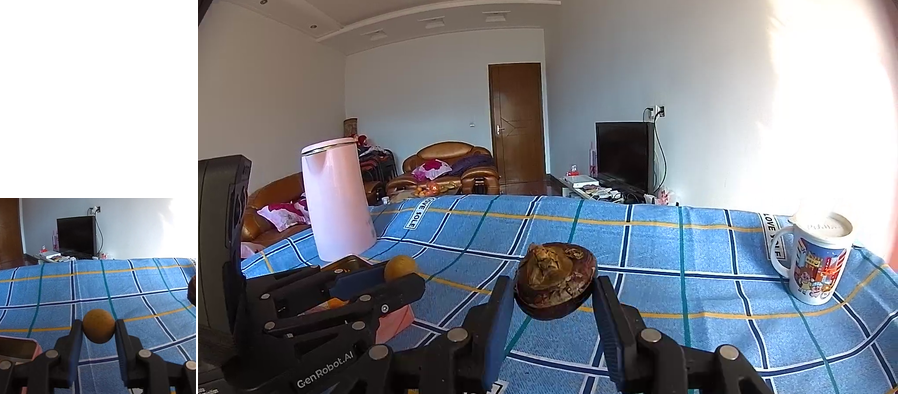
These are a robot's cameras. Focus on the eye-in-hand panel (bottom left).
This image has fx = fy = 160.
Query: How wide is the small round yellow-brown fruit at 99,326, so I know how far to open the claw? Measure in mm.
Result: Something like 24 mm.
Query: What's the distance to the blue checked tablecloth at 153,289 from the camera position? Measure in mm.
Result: The camera is 368 mm from the blue checked tablecloth at 153,289.
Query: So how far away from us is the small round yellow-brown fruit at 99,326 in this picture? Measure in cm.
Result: I'd estimate 11.0 cm.
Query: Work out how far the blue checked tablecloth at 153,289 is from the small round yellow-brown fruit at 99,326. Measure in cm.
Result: About 29.3 cm.
